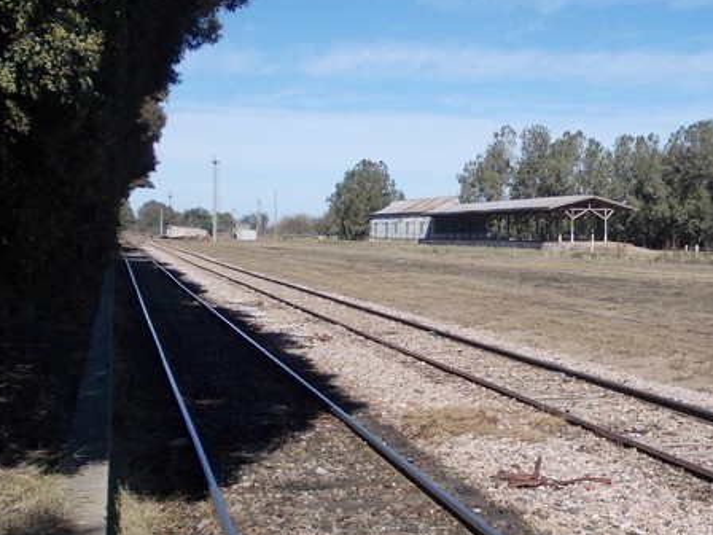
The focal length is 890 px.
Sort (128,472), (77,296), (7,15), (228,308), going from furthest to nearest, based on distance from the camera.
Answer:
1. (228,308)
2. (77,296)
3. (128,472)
4. (7,15)

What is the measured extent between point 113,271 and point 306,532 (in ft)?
117

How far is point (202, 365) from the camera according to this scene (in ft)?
51.4

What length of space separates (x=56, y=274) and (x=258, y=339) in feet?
29.9

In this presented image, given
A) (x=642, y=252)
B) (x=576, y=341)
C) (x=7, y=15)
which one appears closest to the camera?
(x=7, y=15)

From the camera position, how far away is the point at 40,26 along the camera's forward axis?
6152 millimetres

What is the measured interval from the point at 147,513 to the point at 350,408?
14.7 ft

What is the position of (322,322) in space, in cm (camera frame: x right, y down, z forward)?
(-84, 138, 2229)

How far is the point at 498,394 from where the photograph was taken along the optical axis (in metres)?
12.0

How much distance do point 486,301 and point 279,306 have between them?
6379 mm

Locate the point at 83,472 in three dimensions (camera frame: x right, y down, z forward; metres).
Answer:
(-2.30, 1.74, 7.72)

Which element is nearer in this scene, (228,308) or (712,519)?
(712,519)

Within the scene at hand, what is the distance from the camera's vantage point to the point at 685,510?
6928mm

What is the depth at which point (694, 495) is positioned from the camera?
23.9ft

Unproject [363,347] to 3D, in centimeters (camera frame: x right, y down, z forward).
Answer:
(15, 157, 1728)

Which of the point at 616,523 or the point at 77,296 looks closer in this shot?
the point at 616,523

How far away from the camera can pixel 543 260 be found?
60223 mm

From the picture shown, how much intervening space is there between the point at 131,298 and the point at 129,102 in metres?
15.4

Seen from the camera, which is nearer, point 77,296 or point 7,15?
point 7,15

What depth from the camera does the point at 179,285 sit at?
36807 mm

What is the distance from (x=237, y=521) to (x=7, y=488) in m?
1.76

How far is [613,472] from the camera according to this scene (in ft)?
26.6

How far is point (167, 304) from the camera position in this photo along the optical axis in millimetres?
28214
